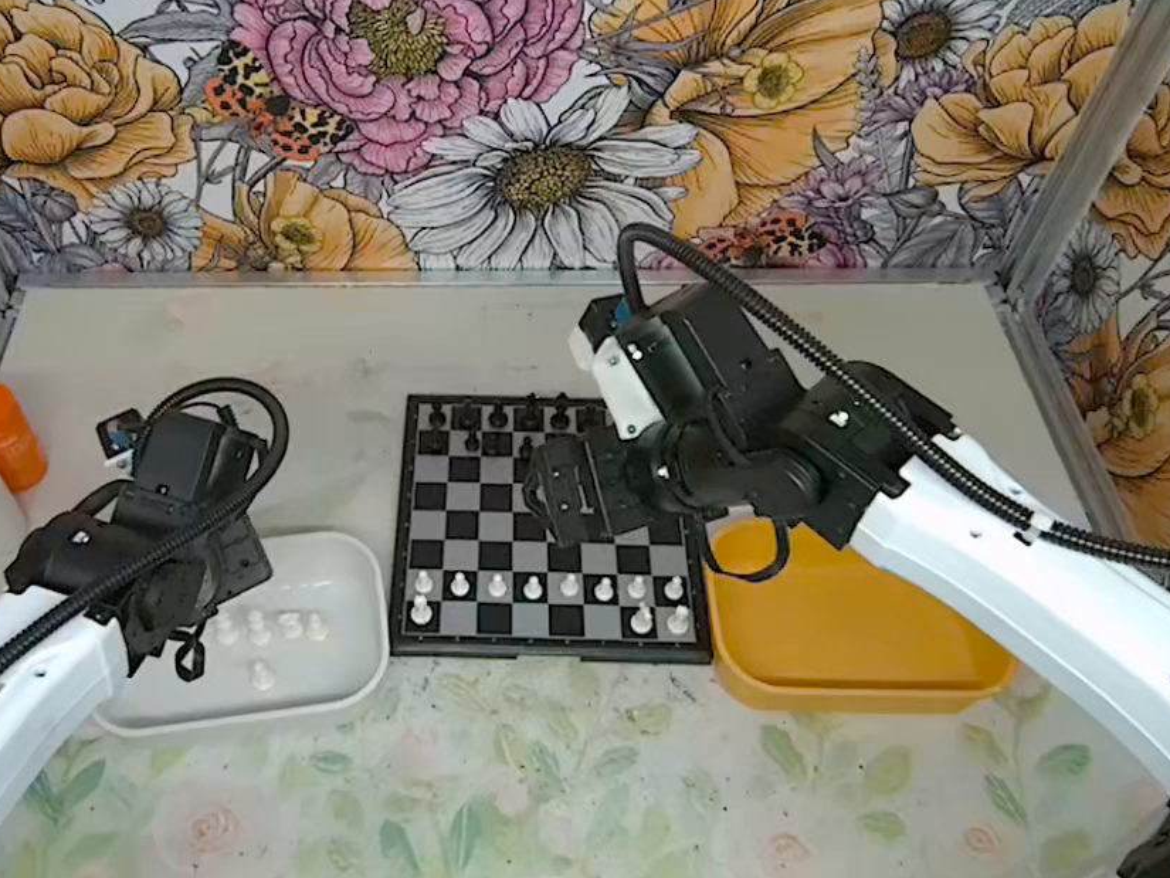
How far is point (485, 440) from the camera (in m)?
1.07
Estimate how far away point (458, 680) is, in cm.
93.0
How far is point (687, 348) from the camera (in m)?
0.57
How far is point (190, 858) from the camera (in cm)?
83.5
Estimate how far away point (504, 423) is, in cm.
109.3
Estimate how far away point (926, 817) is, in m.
0.86
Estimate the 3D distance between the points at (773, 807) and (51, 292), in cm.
94.4
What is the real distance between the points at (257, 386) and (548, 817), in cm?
43.0
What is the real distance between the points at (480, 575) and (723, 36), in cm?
57.4
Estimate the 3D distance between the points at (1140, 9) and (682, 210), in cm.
47.3
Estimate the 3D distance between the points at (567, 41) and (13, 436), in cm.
65.3
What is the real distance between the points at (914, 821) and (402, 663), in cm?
43.3
